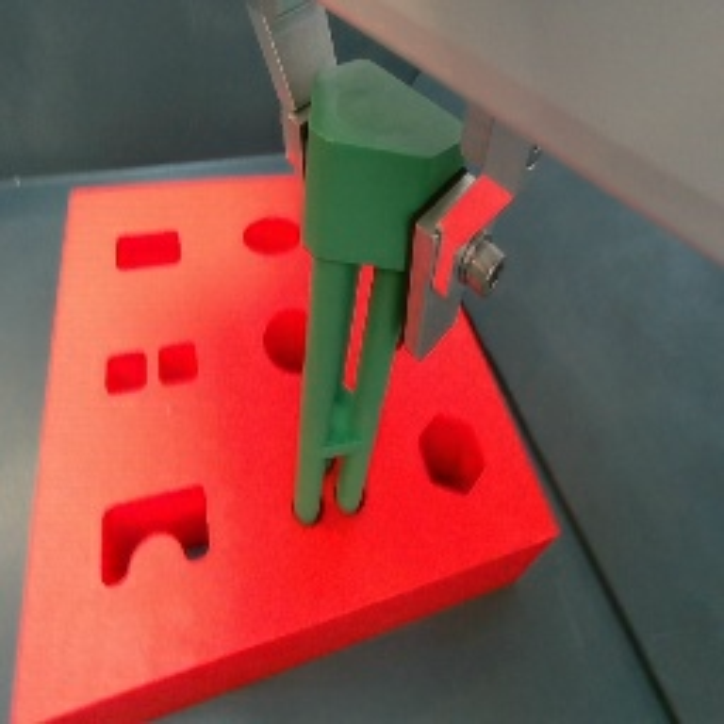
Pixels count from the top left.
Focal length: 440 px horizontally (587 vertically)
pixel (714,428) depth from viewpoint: 0.239 meters.
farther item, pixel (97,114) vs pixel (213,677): Pixel (97,114).
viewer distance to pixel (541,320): 0.309 meters.
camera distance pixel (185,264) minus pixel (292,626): 0.085 meters.
